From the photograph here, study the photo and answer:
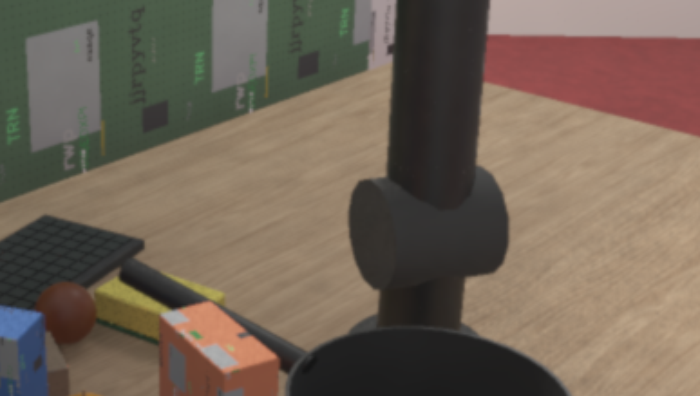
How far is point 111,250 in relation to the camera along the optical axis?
4.265 feet

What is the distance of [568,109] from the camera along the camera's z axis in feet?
6.005

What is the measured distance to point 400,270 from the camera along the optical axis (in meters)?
1.033

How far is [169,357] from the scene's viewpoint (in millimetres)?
845

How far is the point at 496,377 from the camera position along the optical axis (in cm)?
97.6

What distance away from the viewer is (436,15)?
0.981m

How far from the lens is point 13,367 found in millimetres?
805
